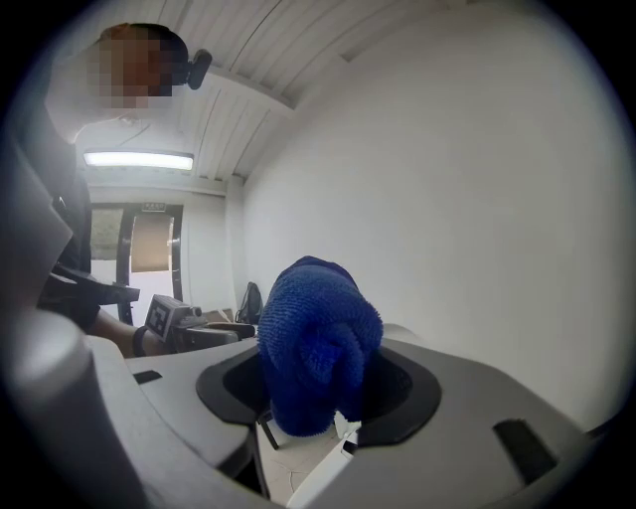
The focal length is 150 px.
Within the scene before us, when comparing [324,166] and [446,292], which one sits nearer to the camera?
[446,292]

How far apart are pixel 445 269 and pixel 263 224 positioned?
136.7 cm

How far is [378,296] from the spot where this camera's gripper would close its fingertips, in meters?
0.486

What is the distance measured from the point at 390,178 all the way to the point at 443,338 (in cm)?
58.7

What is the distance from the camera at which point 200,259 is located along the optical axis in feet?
5.341

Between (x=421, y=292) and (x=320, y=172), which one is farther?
(x=320, y=172)

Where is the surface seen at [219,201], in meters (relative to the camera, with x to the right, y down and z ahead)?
(-1.493, -0.784, 1.934)

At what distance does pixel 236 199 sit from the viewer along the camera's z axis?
1867 mm

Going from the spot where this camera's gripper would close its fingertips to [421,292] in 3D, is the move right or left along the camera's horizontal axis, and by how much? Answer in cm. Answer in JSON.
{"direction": "right", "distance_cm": 32.9}

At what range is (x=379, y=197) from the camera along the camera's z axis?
55.4 cm

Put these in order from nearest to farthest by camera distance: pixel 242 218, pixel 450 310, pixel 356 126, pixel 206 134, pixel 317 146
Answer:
pixel 450 310
pixel 356 126
pixel 317 146
pixel 206 134
pixel 242 218

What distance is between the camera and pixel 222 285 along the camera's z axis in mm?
1720

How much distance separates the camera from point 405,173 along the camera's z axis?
0.474 m

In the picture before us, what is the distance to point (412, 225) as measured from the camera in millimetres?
453

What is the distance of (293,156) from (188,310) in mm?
1182

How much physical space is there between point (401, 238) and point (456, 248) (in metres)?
0.178

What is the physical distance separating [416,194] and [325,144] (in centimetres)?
64.9

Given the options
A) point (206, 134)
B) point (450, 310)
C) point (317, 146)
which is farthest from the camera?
point (206, 134)

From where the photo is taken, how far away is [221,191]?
1910mm

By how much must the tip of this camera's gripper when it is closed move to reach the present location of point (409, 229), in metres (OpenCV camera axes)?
(0.314, -0.136, 0.354)

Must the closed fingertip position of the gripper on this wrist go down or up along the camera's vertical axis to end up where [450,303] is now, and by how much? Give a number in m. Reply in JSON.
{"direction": "down", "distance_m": 0.092}

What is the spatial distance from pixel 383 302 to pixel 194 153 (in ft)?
7.825

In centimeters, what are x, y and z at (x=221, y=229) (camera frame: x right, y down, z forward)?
(-137.9, -34.6, 188.0)

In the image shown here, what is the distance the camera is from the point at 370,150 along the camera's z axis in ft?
1.922

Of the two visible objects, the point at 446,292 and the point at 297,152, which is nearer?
the point at 446,292

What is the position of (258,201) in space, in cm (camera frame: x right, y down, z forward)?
(-63.8, -55.5, 147.8)

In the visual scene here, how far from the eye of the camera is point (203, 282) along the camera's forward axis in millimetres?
1586
